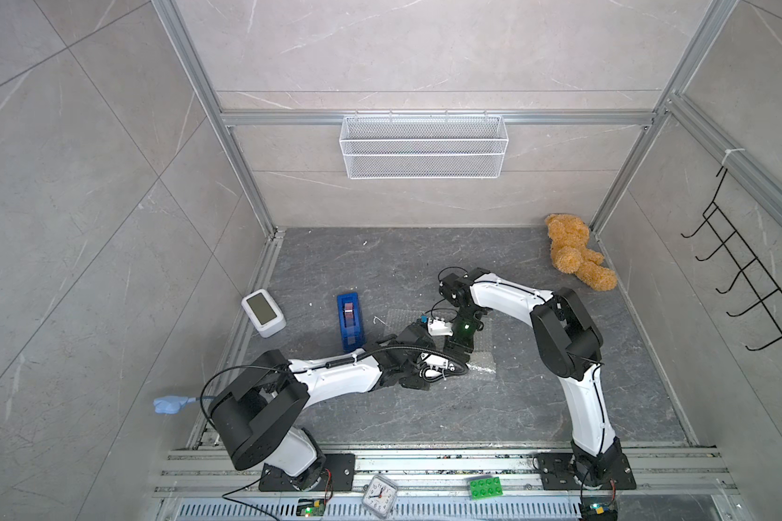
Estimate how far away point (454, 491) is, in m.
0.733
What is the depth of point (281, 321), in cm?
95.5
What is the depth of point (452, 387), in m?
0.875
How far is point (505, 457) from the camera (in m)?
0.782
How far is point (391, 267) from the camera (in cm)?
112.5
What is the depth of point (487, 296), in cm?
68.8
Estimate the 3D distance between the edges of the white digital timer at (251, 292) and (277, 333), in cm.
15.3
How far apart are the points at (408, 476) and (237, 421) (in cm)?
46.8
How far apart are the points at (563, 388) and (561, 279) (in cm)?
53.6
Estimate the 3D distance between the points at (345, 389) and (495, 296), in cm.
32.5
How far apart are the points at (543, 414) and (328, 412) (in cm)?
52.5
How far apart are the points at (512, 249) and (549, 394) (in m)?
0.488
